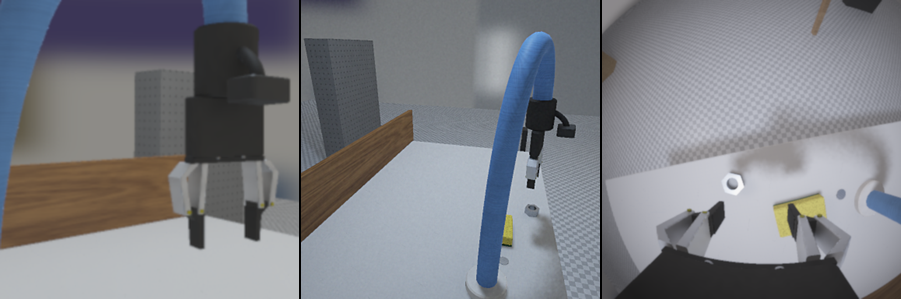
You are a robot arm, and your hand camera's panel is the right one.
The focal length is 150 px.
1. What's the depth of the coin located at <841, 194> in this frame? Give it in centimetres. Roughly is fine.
26
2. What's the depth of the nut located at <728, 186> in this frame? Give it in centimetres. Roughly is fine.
28
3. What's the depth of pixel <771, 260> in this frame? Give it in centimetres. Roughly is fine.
27
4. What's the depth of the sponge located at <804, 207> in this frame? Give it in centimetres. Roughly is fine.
24
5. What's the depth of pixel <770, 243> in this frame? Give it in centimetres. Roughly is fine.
27
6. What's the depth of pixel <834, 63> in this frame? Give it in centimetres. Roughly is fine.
95
